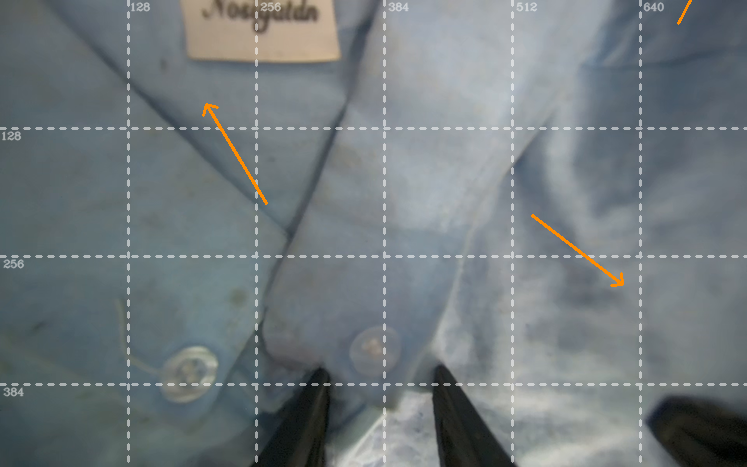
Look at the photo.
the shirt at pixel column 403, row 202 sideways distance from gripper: Right 9 mm.
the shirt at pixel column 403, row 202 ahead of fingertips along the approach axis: 17 mm.
